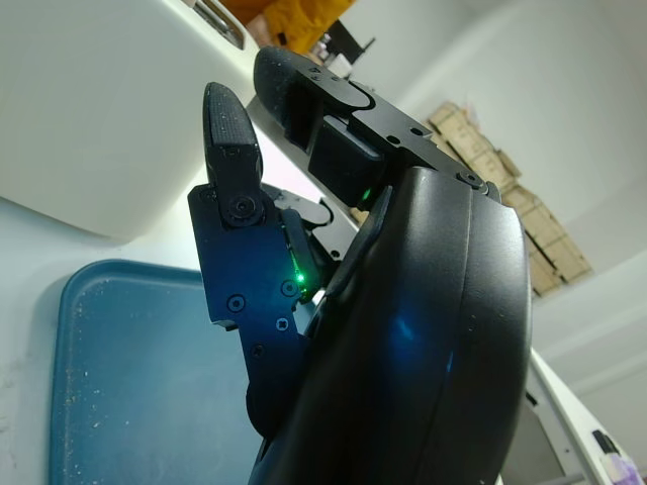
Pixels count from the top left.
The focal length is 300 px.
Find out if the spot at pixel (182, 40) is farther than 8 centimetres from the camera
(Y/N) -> Y.
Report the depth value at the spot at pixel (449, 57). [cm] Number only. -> 310.3
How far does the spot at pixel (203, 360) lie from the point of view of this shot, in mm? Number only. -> 213
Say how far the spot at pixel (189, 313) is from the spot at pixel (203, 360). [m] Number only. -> 0.036
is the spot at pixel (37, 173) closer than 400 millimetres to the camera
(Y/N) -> Y.
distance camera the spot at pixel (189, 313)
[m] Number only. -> 0.228
